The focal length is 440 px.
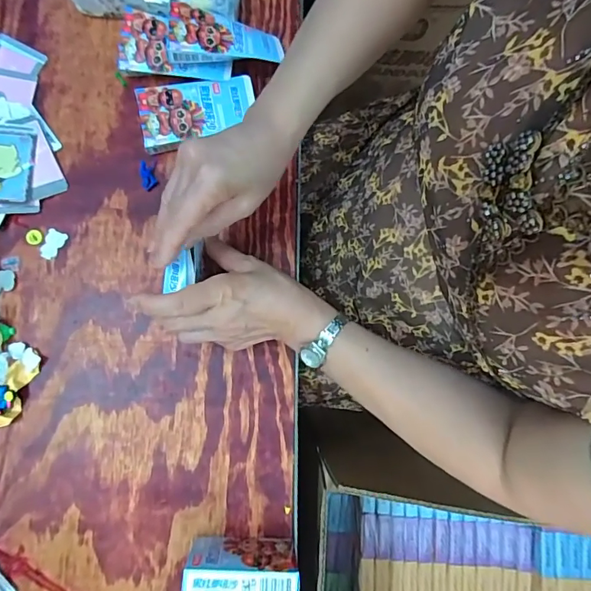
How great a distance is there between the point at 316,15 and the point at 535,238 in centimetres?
25.1

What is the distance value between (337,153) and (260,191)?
19.3cm

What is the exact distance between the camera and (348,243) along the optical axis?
45.5 cm

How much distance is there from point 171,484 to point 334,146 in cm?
39.8

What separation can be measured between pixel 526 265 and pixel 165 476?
0.370 meters

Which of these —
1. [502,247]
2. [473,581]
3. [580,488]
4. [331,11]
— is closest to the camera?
[502,247]

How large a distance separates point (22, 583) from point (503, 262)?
0.487 meters

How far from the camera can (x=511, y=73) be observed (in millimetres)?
212

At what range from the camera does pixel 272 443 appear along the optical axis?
0.437 metres

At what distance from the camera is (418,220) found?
0.367m

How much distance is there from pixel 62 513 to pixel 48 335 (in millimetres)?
168

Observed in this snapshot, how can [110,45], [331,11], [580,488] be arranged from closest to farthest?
[580,488], [331,11], [110,45]

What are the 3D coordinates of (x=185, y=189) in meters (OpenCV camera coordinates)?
(-0.080, -0.078, 0.314)

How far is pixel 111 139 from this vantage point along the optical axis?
473 millimetres

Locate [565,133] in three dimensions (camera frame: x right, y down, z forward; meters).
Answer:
(0.118, -0.072, 0.191)

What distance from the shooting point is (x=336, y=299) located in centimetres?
48.8

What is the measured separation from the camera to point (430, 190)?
0.882 feet

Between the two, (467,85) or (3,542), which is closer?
(467,85)

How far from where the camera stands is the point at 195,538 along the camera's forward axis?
0.423m

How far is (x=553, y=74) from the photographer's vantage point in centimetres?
19.7

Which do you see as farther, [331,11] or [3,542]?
[3,542]

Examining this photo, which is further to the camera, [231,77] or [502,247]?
[231,77]

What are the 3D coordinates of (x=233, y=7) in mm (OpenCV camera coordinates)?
(-68, -316, 463)
